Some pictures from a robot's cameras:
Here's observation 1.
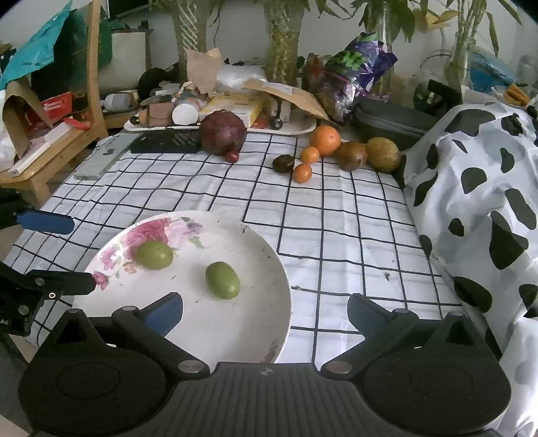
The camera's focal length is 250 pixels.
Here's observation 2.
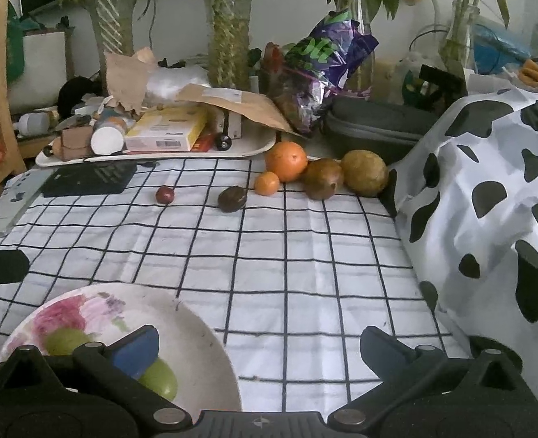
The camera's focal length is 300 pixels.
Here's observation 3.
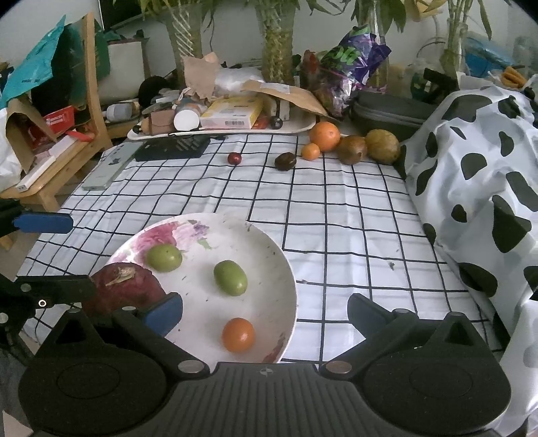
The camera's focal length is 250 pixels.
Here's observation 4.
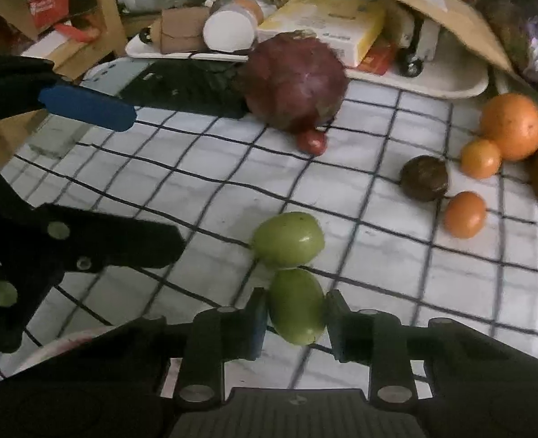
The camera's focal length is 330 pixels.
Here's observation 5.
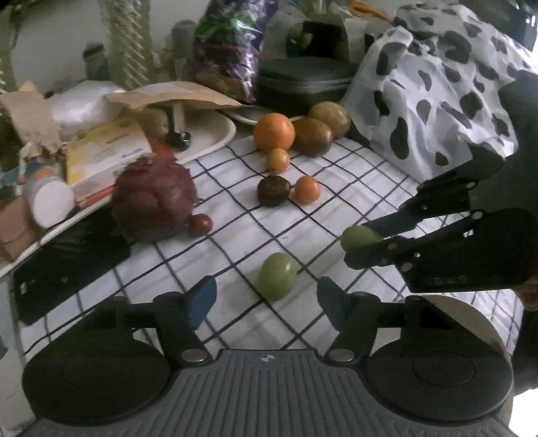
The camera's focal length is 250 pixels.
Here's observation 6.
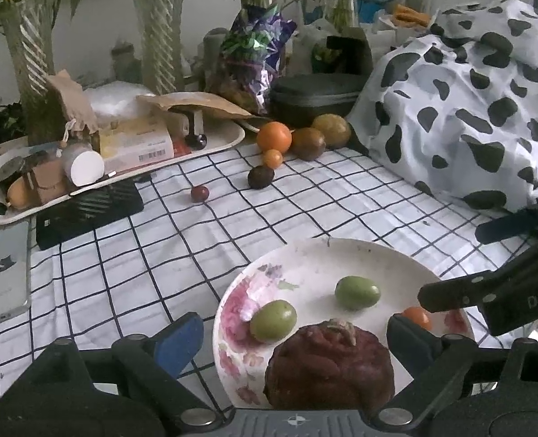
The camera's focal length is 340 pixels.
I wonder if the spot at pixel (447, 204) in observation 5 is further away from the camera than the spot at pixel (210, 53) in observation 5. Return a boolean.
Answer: False
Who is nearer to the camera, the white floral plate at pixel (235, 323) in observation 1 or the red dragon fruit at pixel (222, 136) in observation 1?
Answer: The white floral plate
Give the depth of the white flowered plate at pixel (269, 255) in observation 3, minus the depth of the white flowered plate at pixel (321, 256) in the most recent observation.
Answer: -6.5 cm
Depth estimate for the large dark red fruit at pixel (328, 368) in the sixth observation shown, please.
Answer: Roughly 15.9 cm
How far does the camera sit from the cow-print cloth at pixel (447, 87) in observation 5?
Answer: Roughly 33.8 cm
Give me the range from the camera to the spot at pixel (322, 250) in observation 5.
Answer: Roughly 22.5 cm
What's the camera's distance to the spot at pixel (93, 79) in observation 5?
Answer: Roughly 48.2 cm
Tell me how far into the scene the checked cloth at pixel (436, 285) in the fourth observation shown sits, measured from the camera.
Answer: Roughly 16.7 cm
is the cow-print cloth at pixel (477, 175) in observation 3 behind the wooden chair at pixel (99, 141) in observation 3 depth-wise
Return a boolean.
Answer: False
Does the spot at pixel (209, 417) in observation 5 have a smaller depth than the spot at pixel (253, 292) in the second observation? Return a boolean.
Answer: True
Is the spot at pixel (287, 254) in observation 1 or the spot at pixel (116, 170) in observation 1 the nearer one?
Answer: The spot at pixel (287, 254) in observation 1
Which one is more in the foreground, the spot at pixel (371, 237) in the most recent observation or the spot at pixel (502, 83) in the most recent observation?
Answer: The spot at pixel (371, 237) in the most recent observation
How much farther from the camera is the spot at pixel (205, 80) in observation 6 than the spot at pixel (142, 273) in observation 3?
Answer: 70.3 cm
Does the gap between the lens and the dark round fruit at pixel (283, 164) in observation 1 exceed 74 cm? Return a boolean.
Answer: False
